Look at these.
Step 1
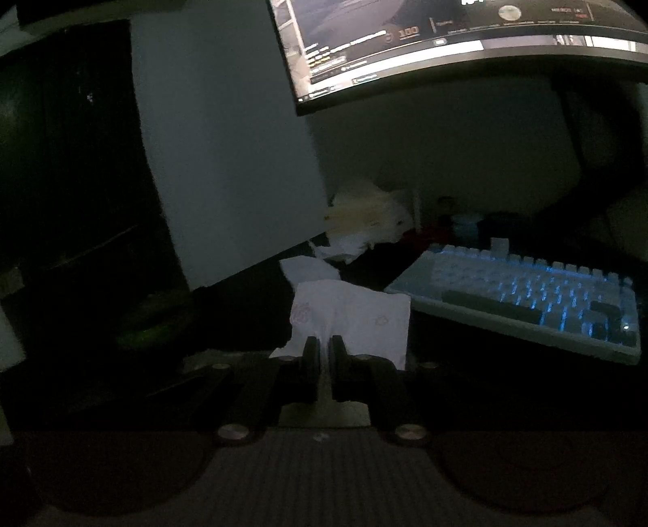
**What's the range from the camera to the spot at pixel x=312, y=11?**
That's 27.5 cm.

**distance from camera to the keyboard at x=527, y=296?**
26.2 cm, roughly.

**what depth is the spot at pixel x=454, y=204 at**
Roughly 52.9 cm from the viewpoint.

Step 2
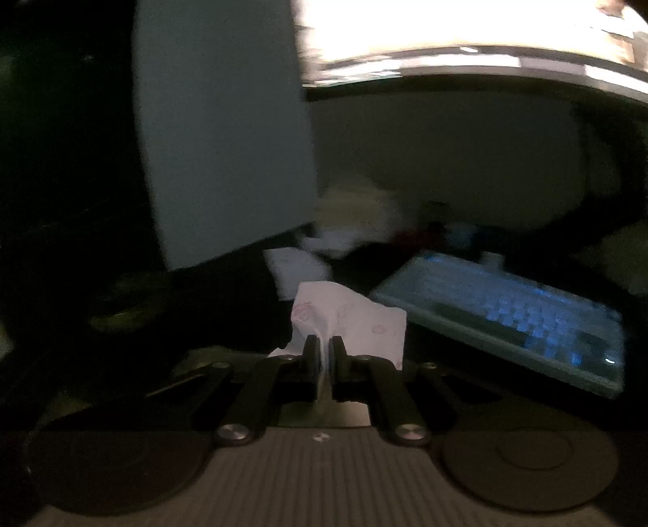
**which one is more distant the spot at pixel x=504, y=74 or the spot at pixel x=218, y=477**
The more distant is the spot at pixel x=504, y=74.

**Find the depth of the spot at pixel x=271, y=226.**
I'd estimate 91.1 cm.

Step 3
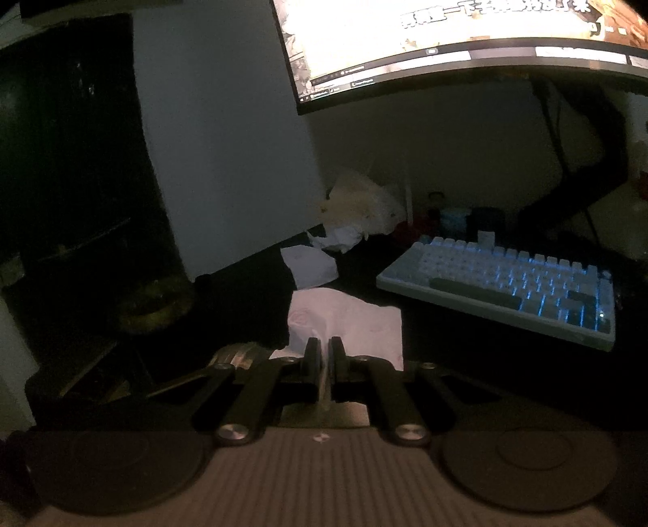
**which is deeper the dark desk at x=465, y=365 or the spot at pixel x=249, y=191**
My answer is the spot at pixel x=249, y=191.

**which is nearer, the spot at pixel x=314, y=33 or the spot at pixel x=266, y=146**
The spot at pixel x=314, y=33 is nearer.

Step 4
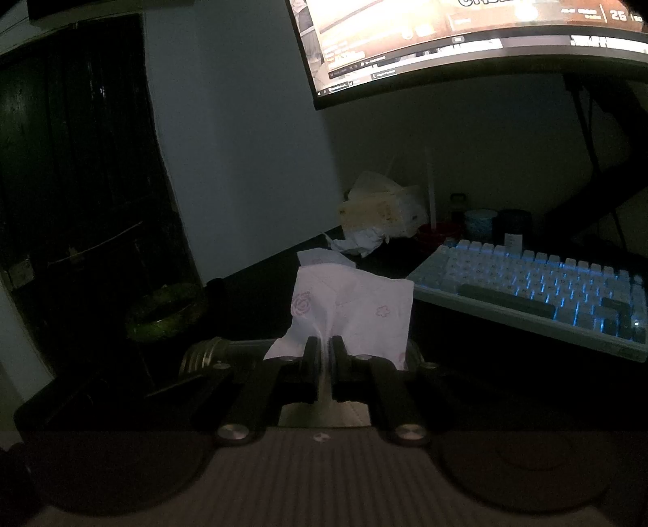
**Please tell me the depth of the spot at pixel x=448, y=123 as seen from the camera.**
Its depth is about 48.9 cm.

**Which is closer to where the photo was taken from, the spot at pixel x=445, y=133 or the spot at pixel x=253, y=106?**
Closer: the spot at pixel x=445, y=133

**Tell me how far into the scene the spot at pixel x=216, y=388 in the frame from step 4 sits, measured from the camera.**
That's 6.9 cm.

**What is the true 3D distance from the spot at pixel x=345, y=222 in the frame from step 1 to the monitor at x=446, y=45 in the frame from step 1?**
Approximately 34.9 cm.

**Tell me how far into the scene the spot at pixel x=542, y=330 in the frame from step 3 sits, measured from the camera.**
Looks like 24.3 cm.

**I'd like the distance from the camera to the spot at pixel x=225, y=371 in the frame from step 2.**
I'd say 8.0 cm.

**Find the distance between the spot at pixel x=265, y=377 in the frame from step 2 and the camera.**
7.8 cm or so.

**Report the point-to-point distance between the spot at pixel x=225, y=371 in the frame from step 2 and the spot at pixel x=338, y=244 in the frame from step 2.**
I'd say 42.5 cm.

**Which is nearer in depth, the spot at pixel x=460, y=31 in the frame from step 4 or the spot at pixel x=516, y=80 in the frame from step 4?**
The spot at pixel x=460, y=31 in the frame from step 4, it seems.

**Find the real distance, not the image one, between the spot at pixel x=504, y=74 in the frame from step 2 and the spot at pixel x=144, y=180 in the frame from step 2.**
~113.9 cm

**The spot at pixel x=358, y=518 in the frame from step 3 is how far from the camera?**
Close to 3.3 cm.

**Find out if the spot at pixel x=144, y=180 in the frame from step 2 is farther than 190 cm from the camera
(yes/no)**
no

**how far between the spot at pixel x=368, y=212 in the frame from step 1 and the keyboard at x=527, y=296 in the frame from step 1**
Roughly 28.8 cm.

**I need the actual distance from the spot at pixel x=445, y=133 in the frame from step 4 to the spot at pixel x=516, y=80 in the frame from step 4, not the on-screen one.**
That's roughly 18.5 cm.

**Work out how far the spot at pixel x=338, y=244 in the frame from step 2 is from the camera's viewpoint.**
About 49.5 cm from the camera.

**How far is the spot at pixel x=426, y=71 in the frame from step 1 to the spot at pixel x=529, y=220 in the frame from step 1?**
Around 32.7 cm.

